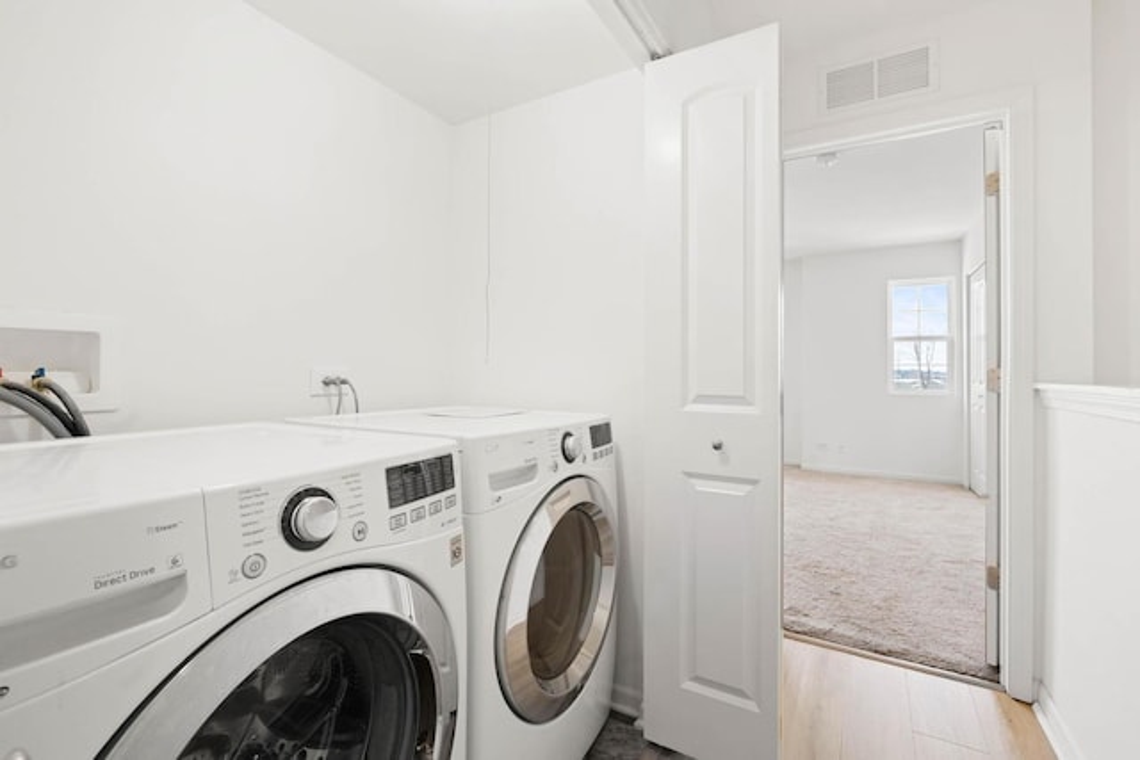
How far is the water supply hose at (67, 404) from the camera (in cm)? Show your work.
Edges: (36, 372), (88, 435)
Actual span ≈ 17.0 cm
Apparent span = sqrt((88 - 36)^2 + (435 - 372)^2) = 82 px
Focal length ≈ 520 px
Distance = focal length * actual span / apparent span = 520 * 17.0 / 82 = 107.8 cm
